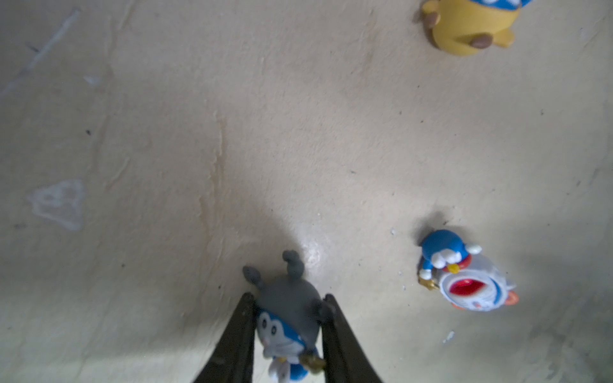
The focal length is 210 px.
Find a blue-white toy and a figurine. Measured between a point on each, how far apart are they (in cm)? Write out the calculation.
Blue-white toy: at (456, 270), depth: about 11.3 cm
Figurine: at (469, 24), depth: about 8.8 cm
Difference in the image plane: about 10.5 cm
Depth difference = 11.3 - 8.8 = 2.5 cm
Distance = sqrt(difference in the image plane^2 + depth difference^2) = sqrt(10.5^2 + 2.5^2) = 10.8 cm
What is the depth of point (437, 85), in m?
0.113
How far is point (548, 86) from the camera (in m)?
0.137
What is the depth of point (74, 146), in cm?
7.5
